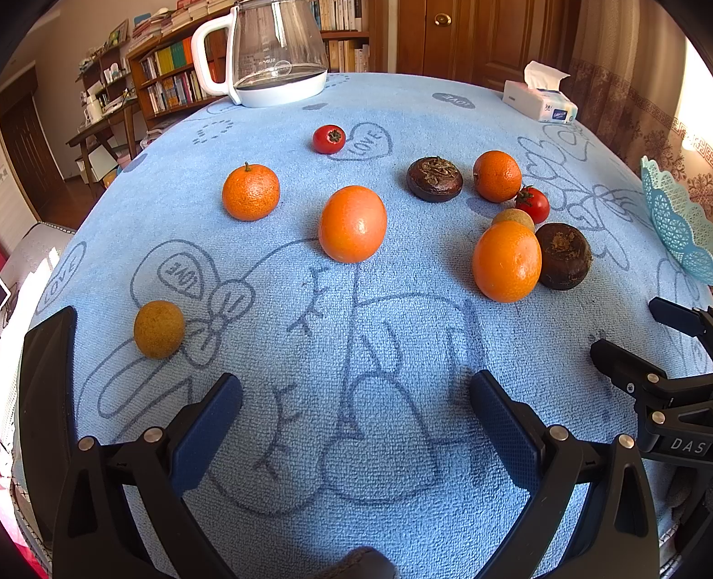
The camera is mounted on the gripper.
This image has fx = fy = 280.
deeper object, the surface at (476, 465) vs the surface at (258, 171): surface at (258, 171)
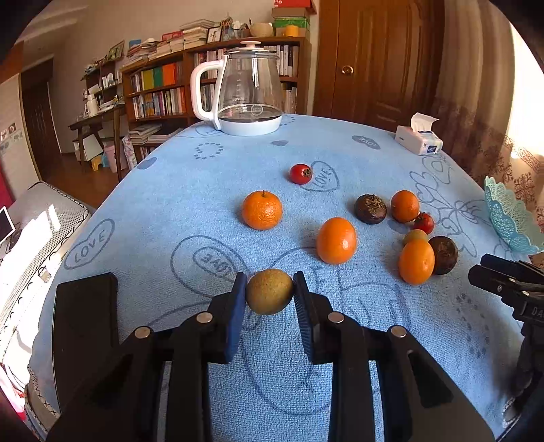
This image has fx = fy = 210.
deeper object, the surface at (226, 342) vs the surface at (193, 189): surface at (193, 189)
